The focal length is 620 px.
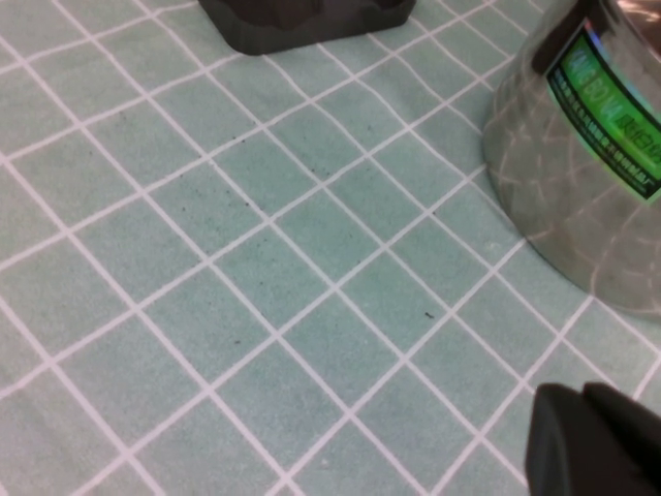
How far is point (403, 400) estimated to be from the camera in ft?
0.920

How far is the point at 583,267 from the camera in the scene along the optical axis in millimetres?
333

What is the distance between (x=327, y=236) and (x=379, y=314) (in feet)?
0.157

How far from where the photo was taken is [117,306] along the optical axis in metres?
0.264

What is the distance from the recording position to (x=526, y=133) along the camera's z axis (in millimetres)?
332

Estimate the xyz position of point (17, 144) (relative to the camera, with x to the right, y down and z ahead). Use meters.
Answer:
(-0.143, -0.054, 0.291)

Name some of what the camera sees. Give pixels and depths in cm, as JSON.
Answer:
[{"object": "coloured label", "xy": [608, 114], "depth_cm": 28.2}]

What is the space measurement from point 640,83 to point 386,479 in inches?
7.73

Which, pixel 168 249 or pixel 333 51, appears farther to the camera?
pixel 333 51

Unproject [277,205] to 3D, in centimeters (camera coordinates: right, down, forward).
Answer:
(-2.6, -2.9, 31.5)

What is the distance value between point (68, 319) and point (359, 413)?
0.127m

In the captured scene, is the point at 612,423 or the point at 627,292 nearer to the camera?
the point at 612,423

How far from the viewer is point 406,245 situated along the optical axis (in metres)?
0.325

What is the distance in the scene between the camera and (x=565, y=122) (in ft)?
0.996

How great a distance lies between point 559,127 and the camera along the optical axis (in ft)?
1.012

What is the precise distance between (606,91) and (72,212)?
0.243 m

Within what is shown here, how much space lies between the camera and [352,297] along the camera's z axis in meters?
0.300

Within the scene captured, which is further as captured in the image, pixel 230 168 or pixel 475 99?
pixel 475 99
